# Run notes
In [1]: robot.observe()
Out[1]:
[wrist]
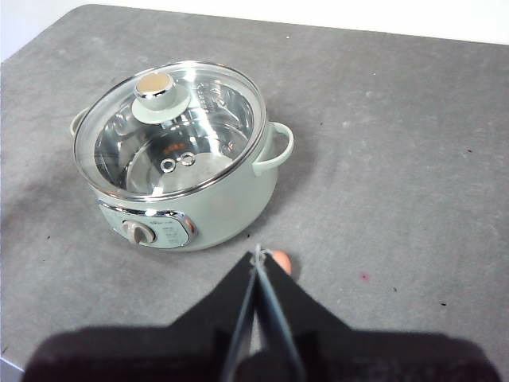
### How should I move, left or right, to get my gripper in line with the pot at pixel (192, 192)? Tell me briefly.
It's left for the pot at pixel (192, 192).

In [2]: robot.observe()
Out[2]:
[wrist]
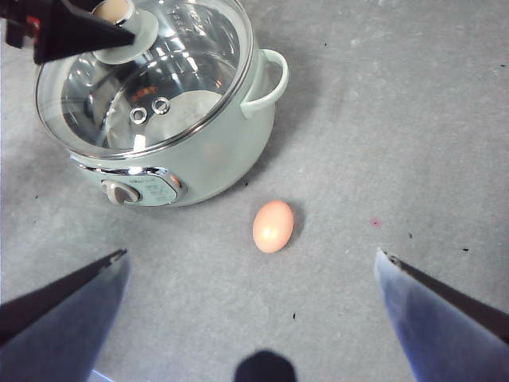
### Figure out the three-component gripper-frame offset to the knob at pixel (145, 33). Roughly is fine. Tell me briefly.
Shift 109mm to the left, 87mm up and 257mm forward.

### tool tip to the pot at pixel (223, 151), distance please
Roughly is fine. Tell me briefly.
Around 245mm, I'd say.

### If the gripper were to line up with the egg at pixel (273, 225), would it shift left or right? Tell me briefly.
Right for the egg at pixel (273, 225).

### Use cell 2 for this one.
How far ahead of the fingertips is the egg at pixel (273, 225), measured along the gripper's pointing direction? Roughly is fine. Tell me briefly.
Something like 223mm.

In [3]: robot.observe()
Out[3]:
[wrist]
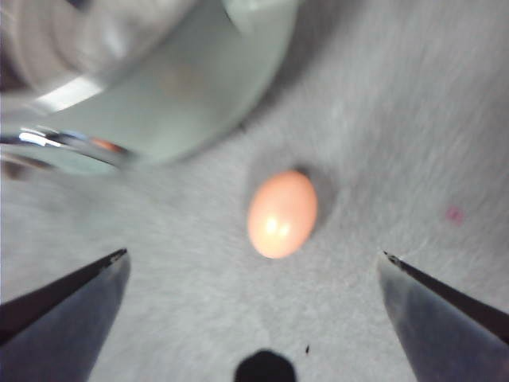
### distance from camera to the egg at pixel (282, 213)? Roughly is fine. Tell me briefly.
I'd say 227mm.

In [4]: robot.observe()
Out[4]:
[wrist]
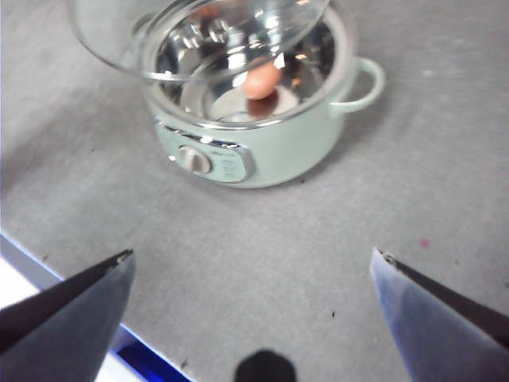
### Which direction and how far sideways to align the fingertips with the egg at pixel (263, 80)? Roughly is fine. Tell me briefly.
Looks like 5mm to the right.

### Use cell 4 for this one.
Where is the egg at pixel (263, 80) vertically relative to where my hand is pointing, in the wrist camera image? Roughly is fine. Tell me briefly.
About 36mm up.

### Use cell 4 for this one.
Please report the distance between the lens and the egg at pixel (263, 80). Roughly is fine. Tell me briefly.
It's 470mm away.

